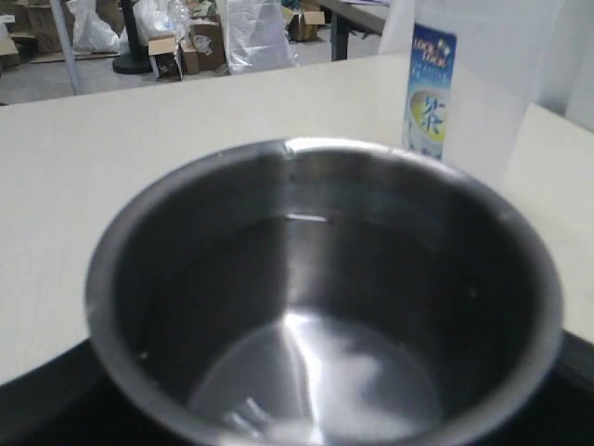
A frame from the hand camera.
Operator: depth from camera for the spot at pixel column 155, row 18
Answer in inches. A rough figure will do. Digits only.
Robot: 110
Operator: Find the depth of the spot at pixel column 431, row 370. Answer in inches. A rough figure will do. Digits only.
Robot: 5
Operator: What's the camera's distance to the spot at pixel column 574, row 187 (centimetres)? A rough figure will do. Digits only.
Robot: 35
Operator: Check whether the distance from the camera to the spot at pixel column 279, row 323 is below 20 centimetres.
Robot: Yep.
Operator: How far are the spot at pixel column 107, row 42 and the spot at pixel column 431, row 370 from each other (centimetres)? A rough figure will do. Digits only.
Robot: 347
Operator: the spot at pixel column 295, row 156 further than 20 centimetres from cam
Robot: Nope.
